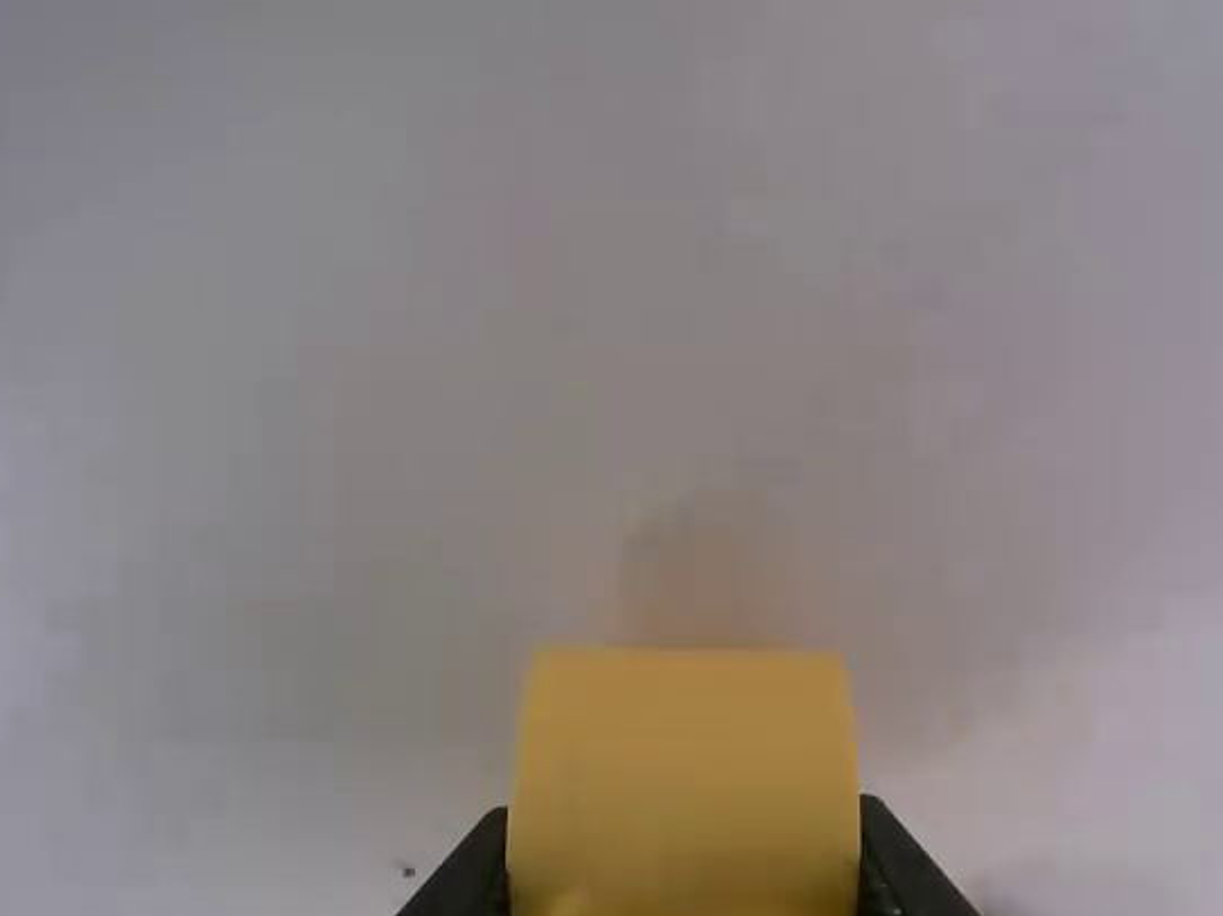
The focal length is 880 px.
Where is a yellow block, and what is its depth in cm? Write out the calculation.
Pixel: (687, 808)
Edges: (508, 858), (858, 858)
Apparent size = 858 - 508 = 350 px
True size ≈ 3.2 cm
Distance = focal length * true size / apparent size = 880 * 3.2 / 350 = 8.0 cm
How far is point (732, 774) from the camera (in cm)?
8.1
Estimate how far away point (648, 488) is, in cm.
9.8
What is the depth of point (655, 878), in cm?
7.8
